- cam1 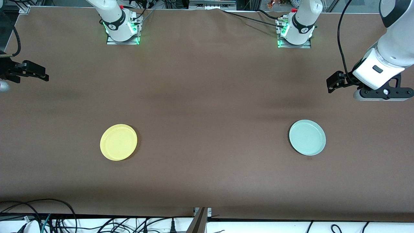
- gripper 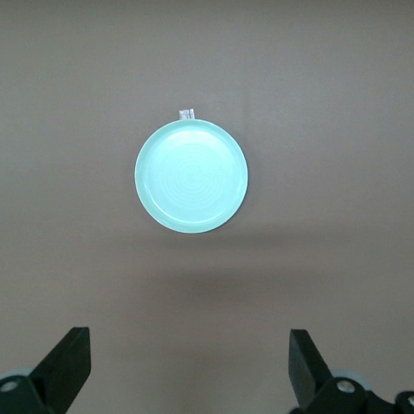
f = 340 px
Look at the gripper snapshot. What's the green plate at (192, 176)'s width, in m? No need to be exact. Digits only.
0.19

